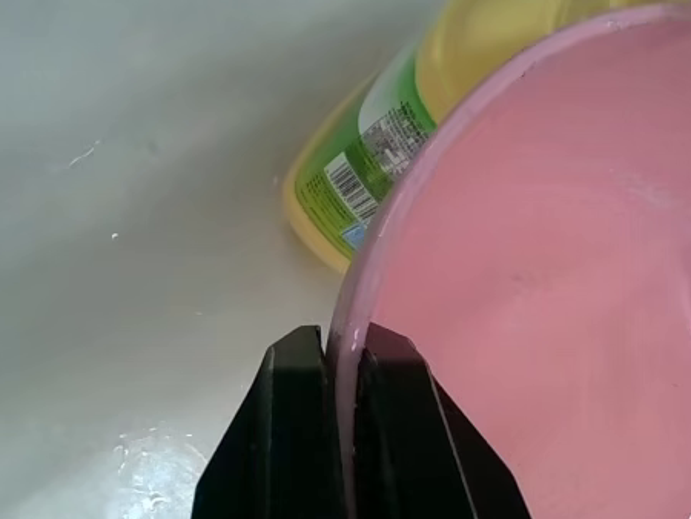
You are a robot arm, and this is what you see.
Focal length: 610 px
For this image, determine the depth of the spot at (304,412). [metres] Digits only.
0.067
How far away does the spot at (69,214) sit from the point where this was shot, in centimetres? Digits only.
23.5
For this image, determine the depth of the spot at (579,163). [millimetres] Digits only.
132
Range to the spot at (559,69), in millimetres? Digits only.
106
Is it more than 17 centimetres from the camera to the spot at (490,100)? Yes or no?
No
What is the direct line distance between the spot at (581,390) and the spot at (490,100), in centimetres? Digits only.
8.4
